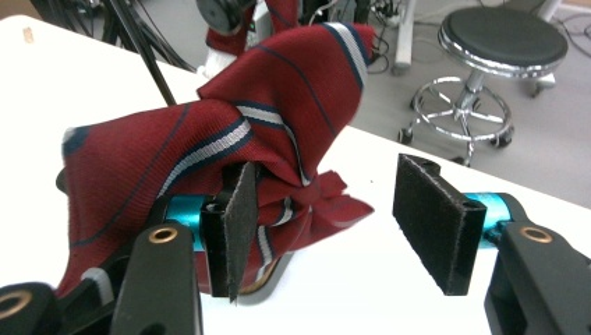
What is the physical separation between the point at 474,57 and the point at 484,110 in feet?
1.658

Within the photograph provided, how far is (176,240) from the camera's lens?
6.3 centimetres

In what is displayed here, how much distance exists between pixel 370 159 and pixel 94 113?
11.96 inches

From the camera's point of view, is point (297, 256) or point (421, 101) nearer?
point (297, 256)

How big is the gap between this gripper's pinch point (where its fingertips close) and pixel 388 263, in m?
0.134

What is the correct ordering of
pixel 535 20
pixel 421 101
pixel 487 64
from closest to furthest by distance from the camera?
pixel 487 64 < pixel 535 20 < pixel 421 101

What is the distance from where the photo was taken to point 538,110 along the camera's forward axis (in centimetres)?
120.3

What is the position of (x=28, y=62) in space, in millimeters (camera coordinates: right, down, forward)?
(-361, -144, 408)

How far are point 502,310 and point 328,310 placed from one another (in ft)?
0.480

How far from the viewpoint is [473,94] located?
997mm

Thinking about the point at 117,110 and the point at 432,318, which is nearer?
the point at 432,318

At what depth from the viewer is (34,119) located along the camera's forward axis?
1.092ft

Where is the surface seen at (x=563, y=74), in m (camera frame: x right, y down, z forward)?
(1.205, -0.419, 1.344)

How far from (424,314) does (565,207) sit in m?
0.177

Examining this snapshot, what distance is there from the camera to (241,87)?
9.6cm

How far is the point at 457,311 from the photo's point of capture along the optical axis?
7.66 inches

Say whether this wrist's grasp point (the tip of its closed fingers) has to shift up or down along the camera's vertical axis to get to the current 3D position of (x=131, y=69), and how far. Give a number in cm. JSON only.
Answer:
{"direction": "up", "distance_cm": 13.6}

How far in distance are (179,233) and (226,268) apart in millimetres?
16

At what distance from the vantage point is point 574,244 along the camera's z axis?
233mm

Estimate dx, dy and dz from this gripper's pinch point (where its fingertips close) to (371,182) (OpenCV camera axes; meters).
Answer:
(0.058, 0.004, 0.152)

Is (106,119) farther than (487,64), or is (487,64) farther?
(487,64)

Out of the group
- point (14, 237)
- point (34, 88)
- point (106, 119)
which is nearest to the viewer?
point (14, 237)

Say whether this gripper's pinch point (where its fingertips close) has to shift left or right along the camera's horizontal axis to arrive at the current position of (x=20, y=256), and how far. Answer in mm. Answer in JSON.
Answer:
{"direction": "left", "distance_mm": 221}

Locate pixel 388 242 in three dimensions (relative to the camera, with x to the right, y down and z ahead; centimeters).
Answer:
(7.0, 5.5, 22.6)

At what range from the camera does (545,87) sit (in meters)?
1.232

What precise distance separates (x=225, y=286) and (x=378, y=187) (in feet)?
0.669

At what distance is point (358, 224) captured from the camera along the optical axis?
237mm
